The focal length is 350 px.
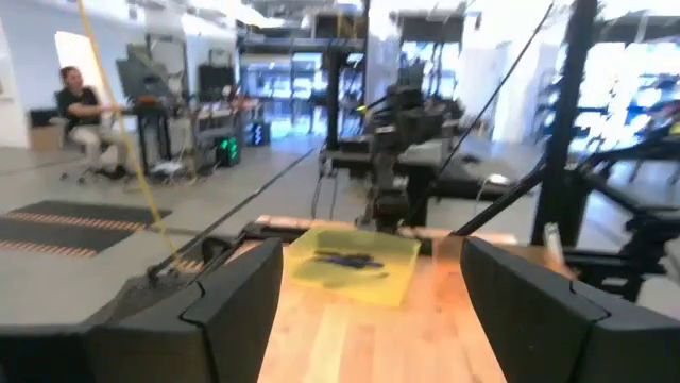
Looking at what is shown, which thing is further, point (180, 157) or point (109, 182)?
point (180, 157)

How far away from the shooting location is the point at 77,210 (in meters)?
3.336

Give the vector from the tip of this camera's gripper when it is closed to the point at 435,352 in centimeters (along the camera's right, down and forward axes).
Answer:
(13.3, 22.5, 42.1)

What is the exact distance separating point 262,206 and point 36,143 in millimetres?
3682

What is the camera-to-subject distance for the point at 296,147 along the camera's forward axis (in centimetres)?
579.8

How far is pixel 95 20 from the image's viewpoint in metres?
4.343

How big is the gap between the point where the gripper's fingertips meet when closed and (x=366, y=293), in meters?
0.583

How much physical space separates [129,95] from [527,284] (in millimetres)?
4741

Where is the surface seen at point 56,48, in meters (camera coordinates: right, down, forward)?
(-3.879, -1.985, 4.622)

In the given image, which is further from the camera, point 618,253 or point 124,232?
point 124,232

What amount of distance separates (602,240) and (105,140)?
539.5 centimetres

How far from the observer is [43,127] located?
4.752 m

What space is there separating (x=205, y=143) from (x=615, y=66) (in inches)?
212.46

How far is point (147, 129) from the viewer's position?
437.5cm

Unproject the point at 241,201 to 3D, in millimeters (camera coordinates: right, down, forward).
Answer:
(-1108, 75, 3781)

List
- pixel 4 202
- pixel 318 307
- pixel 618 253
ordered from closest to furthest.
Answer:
1. pixel 318 307
2. pixel 618 253
3. pixel 4 202

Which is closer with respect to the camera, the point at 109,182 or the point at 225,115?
the point at 109,182

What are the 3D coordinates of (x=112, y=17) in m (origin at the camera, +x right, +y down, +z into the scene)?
(-3.016, -2.317, 4.452)

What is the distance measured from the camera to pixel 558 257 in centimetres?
71.7

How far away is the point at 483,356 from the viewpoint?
524mm

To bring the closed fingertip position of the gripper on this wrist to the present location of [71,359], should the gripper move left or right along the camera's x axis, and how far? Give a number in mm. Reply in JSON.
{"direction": "left", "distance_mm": 38}

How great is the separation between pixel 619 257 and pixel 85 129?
4999 millimetres

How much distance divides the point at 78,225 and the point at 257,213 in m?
1.557

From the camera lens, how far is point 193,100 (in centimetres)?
473.8

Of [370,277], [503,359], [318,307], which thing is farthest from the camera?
[370,277]

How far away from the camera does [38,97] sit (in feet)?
15.167

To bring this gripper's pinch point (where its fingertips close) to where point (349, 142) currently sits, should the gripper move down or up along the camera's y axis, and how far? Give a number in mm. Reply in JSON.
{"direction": "up", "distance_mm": 225}
